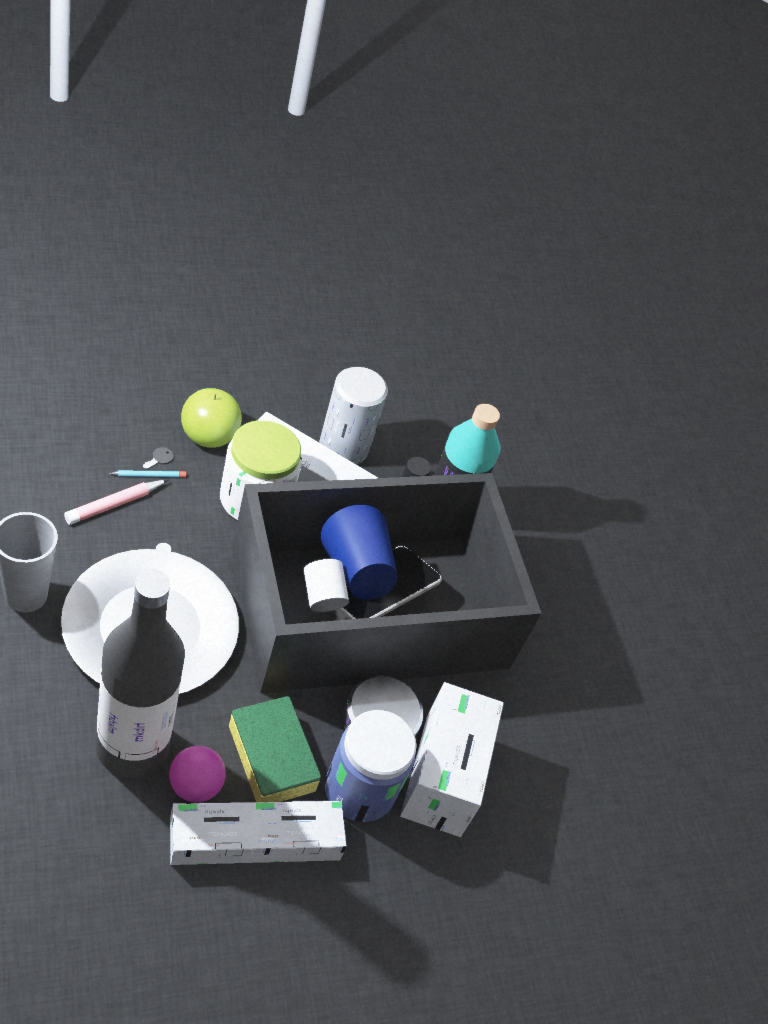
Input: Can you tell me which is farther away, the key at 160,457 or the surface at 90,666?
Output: The key at 160,457.
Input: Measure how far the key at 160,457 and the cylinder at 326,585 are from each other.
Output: 0.32 m.
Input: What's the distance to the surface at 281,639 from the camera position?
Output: 1.29 m.
